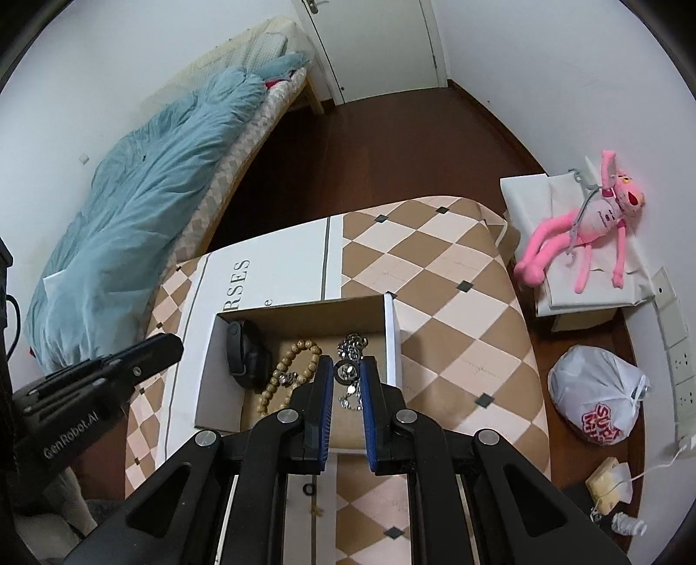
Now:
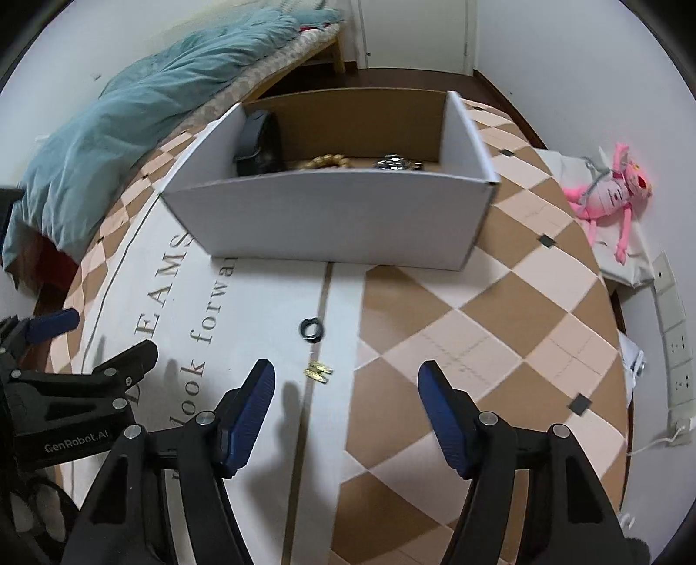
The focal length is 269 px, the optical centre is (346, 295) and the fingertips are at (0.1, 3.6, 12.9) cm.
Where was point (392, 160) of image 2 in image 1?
[350, 342]
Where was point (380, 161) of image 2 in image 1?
[341, 346]
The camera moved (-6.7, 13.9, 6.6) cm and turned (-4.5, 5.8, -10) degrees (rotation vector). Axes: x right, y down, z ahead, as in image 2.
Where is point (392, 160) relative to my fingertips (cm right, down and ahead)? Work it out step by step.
Match in image 1: (350, 342)
Lens distortion: too large to triangulate
Depth by eye ≈ 19.8 cm
Right of the camera ≈ 3.8 cm
Down from the camera ≈ -11.1 cm
Offset = (right, down, depth) − fingertips = (3.8, -11.1, 19.8) − (0.1, 3.6, 12.9) = (3.7, -14.7, 6.9) cm
Is that point where the fingertips would close? no
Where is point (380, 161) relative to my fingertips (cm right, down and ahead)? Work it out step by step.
Match in image 1: (341, 346)
Lens distortion: too large to triangulate
Depth by eye ≈ 20.3 cm
Right of the camera ≈ 2.9 cm
Down from the camera ≈ -11.2 cm
Offset = (right, down, depth) − fingertips = (2.9, -11.2, 20.3) − (0.1, 3.6, 12.9) = (2.8, -14.8, 7.4) cm
Is that point where the fingertips would close? no
